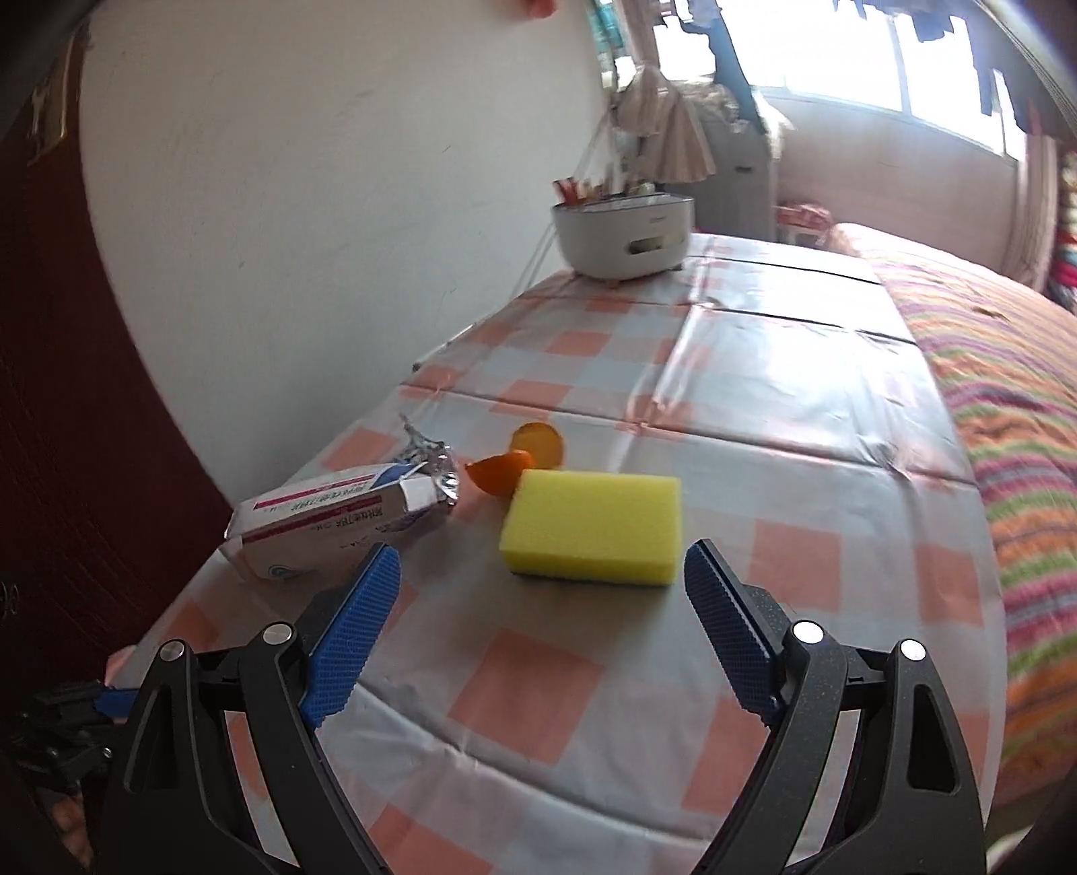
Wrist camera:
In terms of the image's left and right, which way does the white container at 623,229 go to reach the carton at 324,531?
Left
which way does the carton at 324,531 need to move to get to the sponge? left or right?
Right
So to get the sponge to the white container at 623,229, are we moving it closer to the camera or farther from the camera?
Farther
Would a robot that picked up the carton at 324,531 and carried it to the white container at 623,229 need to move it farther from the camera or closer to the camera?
Farther
